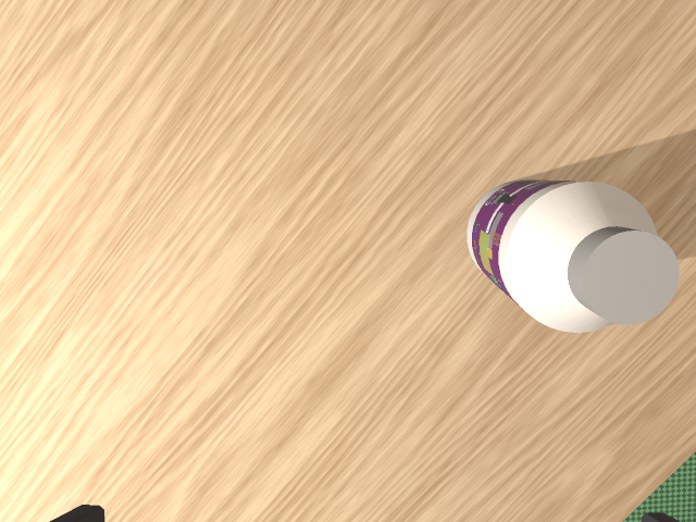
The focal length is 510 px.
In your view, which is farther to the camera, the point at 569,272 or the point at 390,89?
the point at 390,89

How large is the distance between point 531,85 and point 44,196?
0.881ft

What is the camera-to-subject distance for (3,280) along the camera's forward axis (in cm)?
29.7

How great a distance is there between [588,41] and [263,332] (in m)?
0.23

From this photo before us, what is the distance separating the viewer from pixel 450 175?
27.4 cm

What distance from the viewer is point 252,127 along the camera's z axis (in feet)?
0.91

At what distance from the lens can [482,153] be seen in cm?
27.2

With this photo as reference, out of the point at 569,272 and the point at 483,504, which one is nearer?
the point at 569,272

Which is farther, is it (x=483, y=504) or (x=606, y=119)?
(x=483, y=504)

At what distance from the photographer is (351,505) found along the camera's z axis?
30.9cm

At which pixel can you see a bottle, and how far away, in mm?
(573, 253), 167 mm

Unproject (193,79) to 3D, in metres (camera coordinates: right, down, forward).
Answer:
(-0.081, -0.095, 0.274)

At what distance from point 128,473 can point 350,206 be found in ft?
0.68

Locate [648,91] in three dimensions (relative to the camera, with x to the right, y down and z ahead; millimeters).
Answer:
(158, -89, 262)

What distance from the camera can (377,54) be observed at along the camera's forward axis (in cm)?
26.6

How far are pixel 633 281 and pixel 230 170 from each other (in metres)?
0.20

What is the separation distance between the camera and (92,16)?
0.27 meters

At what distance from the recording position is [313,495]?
310 mm
